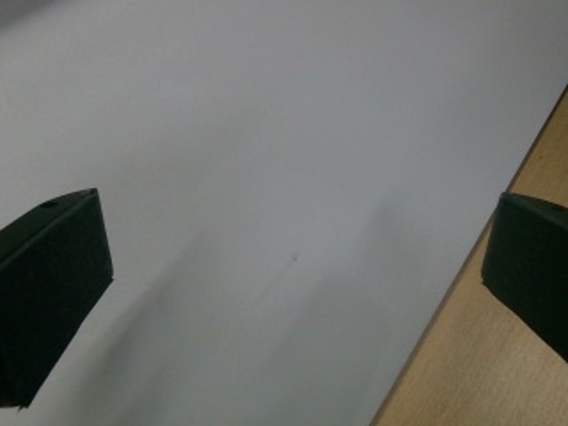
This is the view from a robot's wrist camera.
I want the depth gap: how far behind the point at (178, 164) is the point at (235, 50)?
About 33 mm

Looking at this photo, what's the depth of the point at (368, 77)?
About 174 mm

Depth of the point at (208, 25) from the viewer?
About 181 mm

